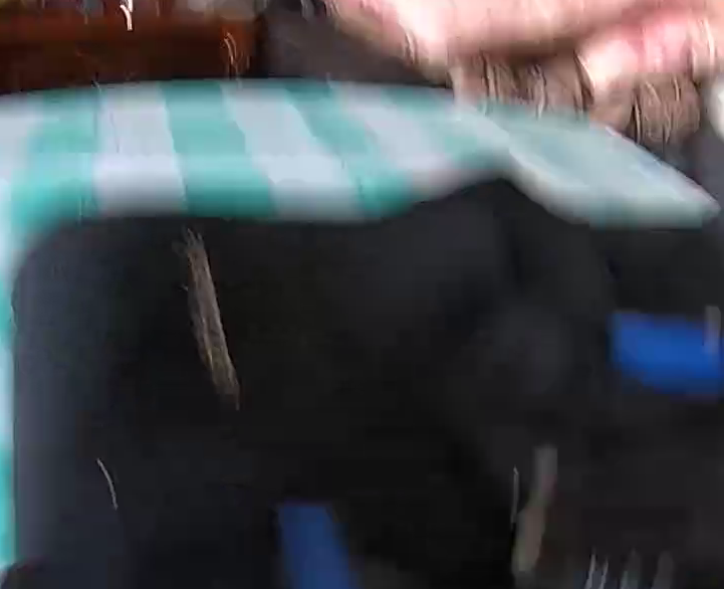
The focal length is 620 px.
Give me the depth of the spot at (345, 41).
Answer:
93.9 cm
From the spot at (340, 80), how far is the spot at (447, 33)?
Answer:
17.2 cm
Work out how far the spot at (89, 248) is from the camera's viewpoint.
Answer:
21.0 cm
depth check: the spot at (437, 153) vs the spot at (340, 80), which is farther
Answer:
the spot at (340, 80)
